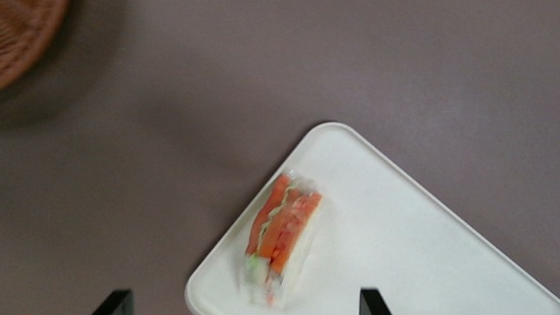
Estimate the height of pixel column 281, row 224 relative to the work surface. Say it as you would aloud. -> two inches
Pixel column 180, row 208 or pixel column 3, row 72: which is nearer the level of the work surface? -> pixel column 180, row 208
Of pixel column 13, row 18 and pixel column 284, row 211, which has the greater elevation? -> pixel column 284, row 211
